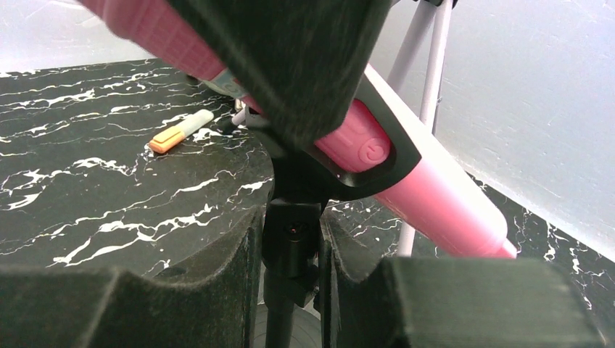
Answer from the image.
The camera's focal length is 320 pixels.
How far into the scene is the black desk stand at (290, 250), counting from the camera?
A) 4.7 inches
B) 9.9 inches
A)

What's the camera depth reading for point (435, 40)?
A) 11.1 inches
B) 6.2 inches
A)

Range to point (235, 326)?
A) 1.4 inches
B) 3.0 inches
B)

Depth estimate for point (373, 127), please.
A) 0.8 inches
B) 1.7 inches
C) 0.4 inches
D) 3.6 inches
D)

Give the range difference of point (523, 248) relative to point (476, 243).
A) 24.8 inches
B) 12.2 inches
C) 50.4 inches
B)

